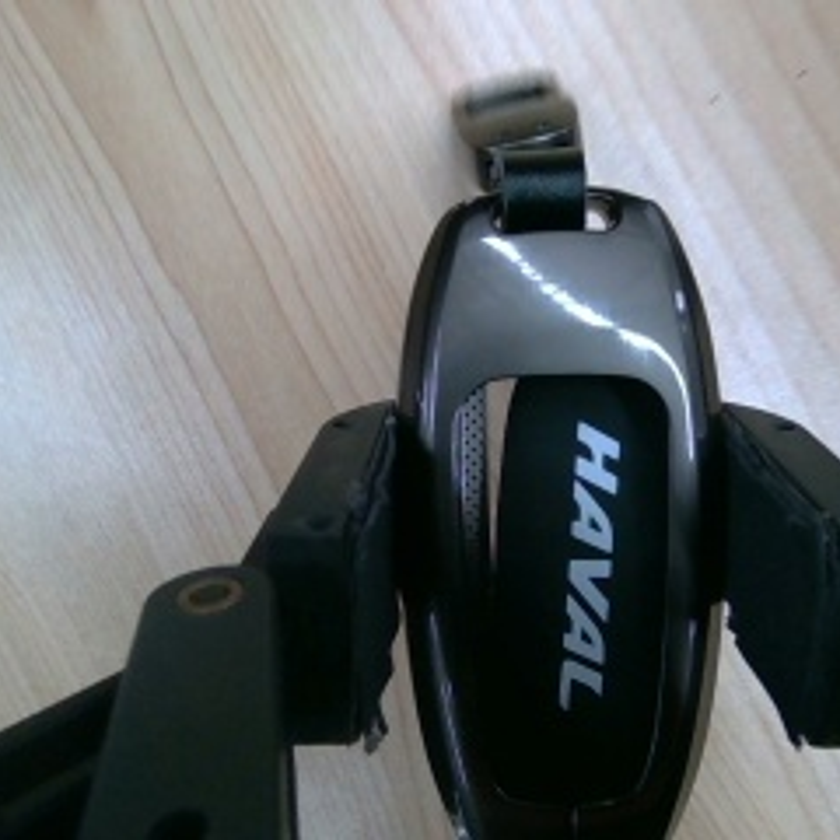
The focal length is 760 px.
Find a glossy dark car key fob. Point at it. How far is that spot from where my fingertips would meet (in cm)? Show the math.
Where the fingertips would meet: pixel (552, 463), depth: about 11.2 cm
Glossy dark car key fob: pixel (558, 372), depth: about 7.8 cm
Ahead = object depth - fingertip depth = 7.8 - 11.2 = -3.4 cm
Right of the fingertips: about -0.2 cm
Down from the fingertips: about -1.1 cm
Straight-line distance = sqrt(ahead^2 + right^2 + down^2) = sqrt((-3.4)^2 + (-0.2)^2 + (-1.1)^2) = 3.6 cm
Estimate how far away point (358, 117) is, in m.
0.16
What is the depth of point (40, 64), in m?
0.16
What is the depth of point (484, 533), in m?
0.08
